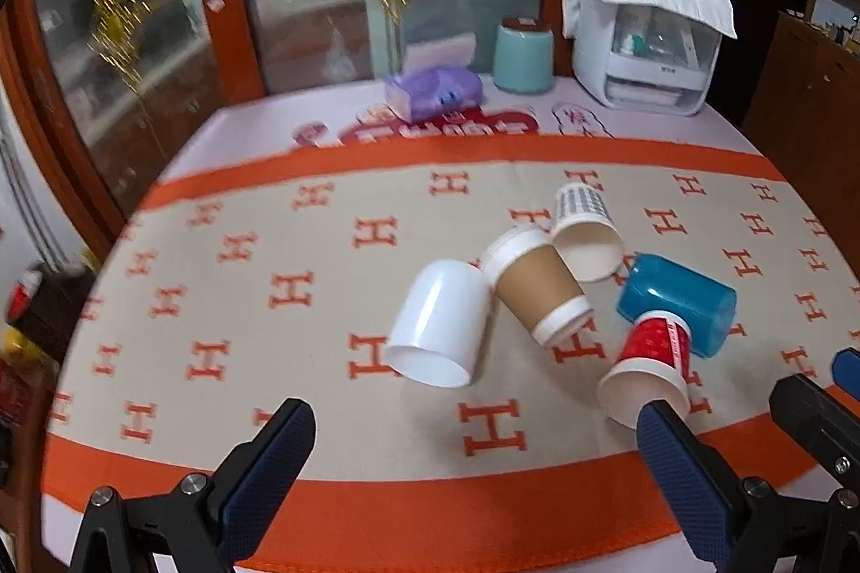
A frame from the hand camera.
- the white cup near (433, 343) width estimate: 6.6 centimeters
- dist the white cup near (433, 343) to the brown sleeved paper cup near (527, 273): 9.2 centimeters
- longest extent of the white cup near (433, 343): 10.2 centimeters
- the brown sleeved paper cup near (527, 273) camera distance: 29.6 centimeters
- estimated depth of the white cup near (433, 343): 26.5 centimeters
